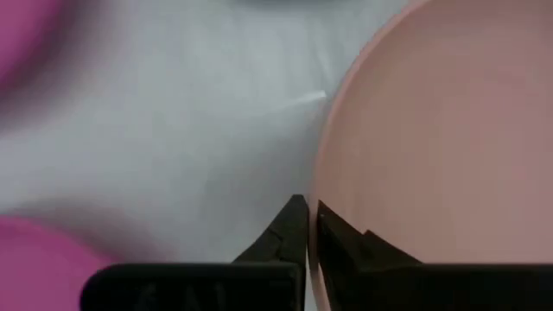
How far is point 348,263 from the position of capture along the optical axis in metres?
0.062

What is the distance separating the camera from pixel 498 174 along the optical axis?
0.423 ft

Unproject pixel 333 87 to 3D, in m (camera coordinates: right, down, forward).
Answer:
(0.032, -0.040, 0.162)

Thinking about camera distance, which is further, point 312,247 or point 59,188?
point 59,188

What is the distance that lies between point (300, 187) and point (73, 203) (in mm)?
143

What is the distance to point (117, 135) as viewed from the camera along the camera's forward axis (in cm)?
17.2

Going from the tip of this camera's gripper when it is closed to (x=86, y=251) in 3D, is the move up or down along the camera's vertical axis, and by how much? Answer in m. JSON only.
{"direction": "down", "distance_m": 0.035}

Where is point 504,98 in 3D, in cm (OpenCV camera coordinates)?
(10.2, -2.7, 12.5)

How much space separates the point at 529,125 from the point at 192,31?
183 millimetres

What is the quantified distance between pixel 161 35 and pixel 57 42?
6.8cm

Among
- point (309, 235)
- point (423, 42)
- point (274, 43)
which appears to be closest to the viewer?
point (309, 235)

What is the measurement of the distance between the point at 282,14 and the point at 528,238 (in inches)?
6.80

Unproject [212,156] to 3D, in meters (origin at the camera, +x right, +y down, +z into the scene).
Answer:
(-0.039, 0.000, 0.167)

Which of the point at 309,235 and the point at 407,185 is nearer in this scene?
the point at 309,235

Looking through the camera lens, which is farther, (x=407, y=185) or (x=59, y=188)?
(x=59, y=188)

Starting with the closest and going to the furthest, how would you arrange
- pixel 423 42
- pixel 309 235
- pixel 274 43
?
pixel 309 235 < pixel 423 42 < pixel 274 43

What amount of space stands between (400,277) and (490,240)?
12.5cm

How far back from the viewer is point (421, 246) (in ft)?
0.414

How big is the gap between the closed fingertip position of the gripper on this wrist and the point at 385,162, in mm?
42

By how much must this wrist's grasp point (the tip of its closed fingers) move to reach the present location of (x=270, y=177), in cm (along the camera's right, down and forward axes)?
(-1.5, -0.7, 5.6)

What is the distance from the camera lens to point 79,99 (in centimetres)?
17.4

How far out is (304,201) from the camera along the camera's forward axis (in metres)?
0.098

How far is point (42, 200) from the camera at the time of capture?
176 millimetres

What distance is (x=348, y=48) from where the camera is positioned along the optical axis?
0.529 ft

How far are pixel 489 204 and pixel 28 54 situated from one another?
0.894 feet

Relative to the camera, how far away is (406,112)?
12.1cm

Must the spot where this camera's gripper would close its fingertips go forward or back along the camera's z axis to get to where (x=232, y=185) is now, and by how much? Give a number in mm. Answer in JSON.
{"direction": "forward", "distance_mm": 57}
